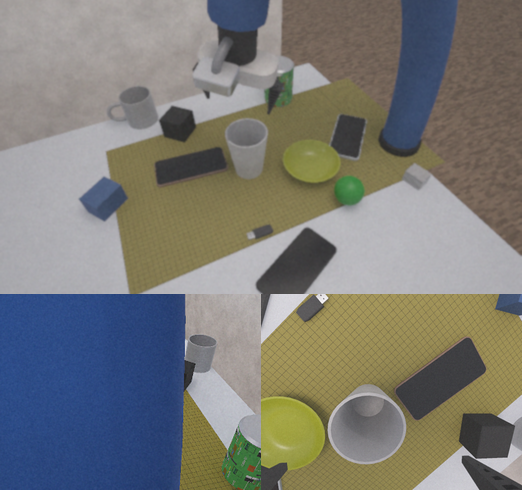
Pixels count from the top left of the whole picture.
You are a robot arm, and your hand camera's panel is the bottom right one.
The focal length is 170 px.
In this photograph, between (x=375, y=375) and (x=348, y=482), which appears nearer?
(x=375, y=375)

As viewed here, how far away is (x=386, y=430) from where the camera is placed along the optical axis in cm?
22.9

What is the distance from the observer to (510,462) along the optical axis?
13.96 inches

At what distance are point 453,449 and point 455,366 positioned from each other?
161 millimetres

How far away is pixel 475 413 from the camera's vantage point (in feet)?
1.026

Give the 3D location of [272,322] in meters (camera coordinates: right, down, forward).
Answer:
(-0.166, -0.097, 0.238)

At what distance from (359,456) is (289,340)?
0.192m

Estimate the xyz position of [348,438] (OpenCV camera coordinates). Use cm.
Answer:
(-5.3, 5.7, 21.0)

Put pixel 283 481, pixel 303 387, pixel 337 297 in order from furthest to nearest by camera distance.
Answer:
pixel 283 481 → pixel 303 387 → pixel 337 297

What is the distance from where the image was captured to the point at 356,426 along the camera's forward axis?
0.246 m

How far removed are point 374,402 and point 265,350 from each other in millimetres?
175

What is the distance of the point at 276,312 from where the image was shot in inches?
9.26

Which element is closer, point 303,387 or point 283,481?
point 303,387

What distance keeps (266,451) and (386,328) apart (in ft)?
0.875

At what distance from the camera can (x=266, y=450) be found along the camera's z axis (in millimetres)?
266

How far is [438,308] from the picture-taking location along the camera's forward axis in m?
0.262

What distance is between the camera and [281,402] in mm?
250
